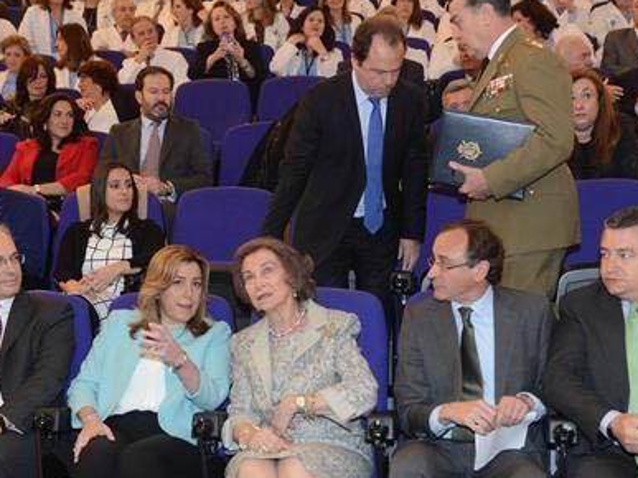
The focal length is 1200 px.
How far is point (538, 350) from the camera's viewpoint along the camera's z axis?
3.26 metres

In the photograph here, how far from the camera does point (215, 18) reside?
261 inches

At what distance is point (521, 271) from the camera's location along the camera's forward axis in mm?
3553

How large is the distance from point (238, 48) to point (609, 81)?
6.66ft

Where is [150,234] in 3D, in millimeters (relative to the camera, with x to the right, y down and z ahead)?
(-630, -14, 4464)

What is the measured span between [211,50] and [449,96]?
116 inches

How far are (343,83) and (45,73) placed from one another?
108 inches

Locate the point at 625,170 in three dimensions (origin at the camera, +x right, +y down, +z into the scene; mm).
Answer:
(1215, -268, 4835)

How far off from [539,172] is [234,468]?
1.19 meters

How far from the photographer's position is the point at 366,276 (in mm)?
3900

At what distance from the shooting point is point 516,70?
3476 mm

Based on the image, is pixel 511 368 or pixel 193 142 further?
pixel 193 142

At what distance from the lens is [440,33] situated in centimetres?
711

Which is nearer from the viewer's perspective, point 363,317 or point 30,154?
point 363,317

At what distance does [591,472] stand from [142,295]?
4.38ft

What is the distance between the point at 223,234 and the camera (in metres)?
4.51

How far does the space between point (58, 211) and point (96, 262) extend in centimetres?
88

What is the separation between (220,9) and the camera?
662cm

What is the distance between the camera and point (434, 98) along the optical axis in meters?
4.25

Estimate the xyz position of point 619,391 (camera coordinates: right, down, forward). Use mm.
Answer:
(786, 402, 3158)
